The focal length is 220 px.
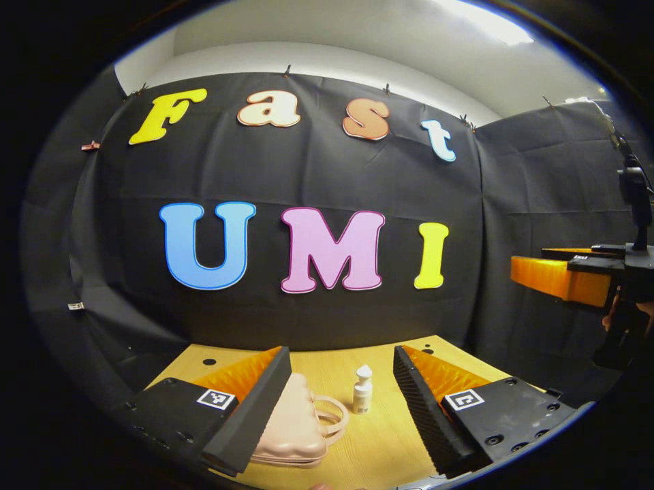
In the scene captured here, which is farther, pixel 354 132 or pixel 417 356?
pixel 354 132

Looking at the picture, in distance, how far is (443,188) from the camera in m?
0.84

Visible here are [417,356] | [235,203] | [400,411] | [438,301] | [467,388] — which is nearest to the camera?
[467,388]

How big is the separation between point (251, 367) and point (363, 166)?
77.9 centimetres

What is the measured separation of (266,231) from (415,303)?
645mm

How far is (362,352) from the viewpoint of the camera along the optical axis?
0.78m

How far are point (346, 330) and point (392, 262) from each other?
336 mm

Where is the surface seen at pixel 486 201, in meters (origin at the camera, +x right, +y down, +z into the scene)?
(0.799, -0.259, 0.890)

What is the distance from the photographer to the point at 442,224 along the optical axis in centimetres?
83.0

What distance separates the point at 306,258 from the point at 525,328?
1.05 meters

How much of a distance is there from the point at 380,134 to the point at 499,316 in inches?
42.89

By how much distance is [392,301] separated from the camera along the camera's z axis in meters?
0.79

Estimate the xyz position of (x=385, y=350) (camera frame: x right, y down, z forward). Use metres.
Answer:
(0.230, 0.490, 0.782)

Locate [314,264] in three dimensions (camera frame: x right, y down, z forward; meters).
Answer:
(-0.041, 0.070, 0.706)

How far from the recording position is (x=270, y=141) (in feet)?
2.20

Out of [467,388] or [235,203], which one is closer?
[467,388]

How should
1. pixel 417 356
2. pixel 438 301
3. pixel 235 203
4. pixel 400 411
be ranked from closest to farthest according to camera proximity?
pixel 417 356, pixel 400 411, pixel 235 203, pixel 438 301

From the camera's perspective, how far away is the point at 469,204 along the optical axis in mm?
869

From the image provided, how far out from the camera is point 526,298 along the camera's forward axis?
663 mm

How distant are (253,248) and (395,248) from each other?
491mm

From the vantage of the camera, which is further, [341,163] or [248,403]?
[341,163]

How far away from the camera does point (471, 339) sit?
2.822 ft

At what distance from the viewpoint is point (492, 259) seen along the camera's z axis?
0.84 metres
